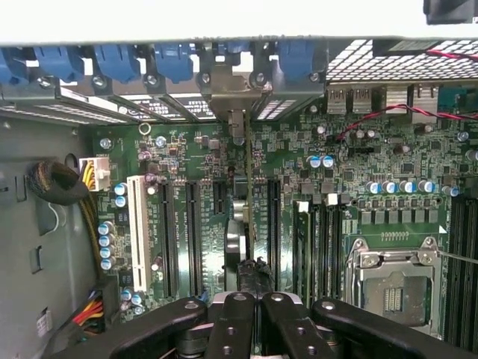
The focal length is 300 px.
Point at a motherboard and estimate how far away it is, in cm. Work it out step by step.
Pixel: (351, 221)
Opposite edges: (98, 205), (450, 224)
Span in the image = sqrt((450 - 98)**2 + (224 - 205)**2) = 353 px
Real span ~ 27.4 cm
Depth = focal length * real span / span in the image = 300 * 27.4 / 353 = 23.3 cm
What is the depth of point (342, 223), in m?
0.23
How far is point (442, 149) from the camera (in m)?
0.22
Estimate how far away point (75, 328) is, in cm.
18.2
